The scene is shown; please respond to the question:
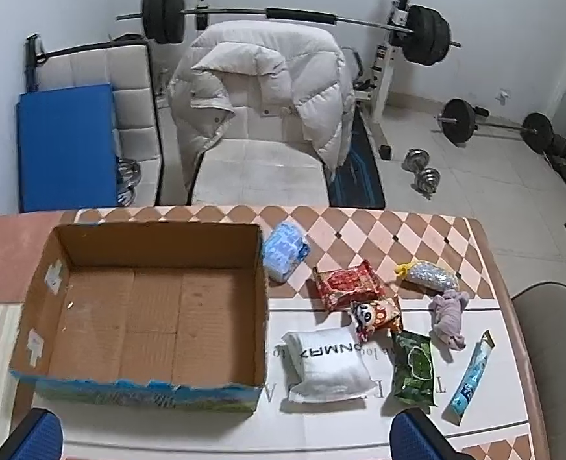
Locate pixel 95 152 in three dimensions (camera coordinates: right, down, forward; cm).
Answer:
(-53.8, -24.5, 106.0)

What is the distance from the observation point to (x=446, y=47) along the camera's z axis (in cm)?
175.2

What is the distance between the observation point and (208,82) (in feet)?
3.944

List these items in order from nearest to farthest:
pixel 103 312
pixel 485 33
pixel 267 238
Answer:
pixel 103 312 → pixel 267 238 → pixel 485 33

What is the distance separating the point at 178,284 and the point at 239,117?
0.843 meters

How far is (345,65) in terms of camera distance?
1.230 m

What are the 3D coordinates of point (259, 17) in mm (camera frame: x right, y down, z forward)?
(-79, -1097, 1832)

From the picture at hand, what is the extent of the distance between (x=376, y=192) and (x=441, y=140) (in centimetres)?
92.6

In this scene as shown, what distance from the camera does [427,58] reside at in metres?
1.822

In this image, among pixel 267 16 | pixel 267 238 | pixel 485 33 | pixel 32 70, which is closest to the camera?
pixel 267 238

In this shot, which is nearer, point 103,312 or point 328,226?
point 103,312

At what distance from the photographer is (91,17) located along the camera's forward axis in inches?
57.90

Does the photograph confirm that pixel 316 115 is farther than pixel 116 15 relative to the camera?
No

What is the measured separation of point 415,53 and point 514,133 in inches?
54.39

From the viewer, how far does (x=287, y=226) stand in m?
0.718

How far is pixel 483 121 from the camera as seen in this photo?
2.562m

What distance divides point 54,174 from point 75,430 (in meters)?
0.820

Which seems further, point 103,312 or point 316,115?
point 316,115

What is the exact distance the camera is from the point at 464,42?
216.4cm

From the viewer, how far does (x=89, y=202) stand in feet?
3.455

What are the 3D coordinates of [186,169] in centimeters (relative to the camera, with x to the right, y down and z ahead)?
(-34.5, -22.6, 141.5)

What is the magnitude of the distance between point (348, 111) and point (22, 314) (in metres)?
1.174

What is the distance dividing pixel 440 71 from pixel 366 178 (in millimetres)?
1182
